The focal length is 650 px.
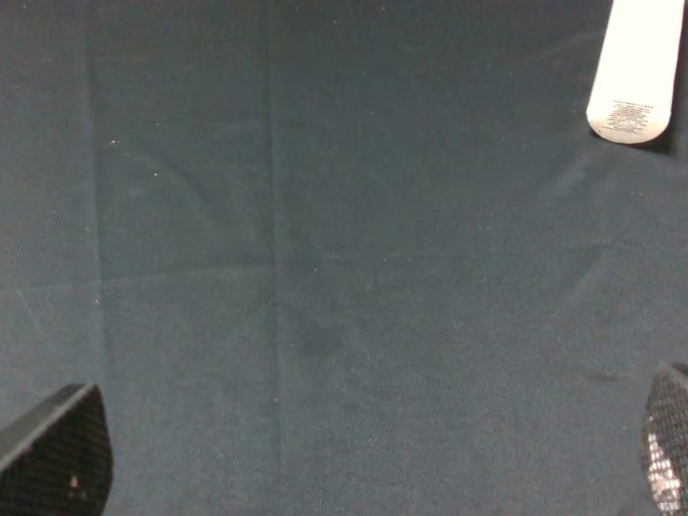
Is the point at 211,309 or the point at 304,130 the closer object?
the point at 211,309

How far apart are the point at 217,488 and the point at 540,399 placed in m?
0.177

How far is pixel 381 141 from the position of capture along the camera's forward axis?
0.440 metres

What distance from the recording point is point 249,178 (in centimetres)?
42.3

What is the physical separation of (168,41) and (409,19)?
179 millimetres

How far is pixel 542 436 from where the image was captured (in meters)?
0.348

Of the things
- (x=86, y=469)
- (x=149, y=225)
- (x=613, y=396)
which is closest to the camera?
(x=86, y=469)

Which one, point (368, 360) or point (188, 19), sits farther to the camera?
point (188, 19)

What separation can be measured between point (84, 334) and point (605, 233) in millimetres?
316

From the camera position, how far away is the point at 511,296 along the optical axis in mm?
387

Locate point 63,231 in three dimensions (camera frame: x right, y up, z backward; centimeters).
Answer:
(-17.4, 1.8, -40.0)

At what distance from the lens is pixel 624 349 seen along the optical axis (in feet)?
1.221

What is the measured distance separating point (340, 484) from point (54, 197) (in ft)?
0.816

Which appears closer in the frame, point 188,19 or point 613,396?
point 613,396

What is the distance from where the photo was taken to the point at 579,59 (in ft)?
1.571

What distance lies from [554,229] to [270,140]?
0.635ft

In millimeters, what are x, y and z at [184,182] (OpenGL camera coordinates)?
(-106, 51, -420)

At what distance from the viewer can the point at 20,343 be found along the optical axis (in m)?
0.366

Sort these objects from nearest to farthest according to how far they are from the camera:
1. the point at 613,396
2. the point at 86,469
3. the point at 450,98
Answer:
the point at 86,469
the point at 613,396
the point at 450,98

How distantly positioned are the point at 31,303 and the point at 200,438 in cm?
12.9

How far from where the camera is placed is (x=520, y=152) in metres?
0.438

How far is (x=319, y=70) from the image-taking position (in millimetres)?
470

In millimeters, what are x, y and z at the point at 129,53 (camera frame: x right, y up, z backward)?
(-158, 150, -471)
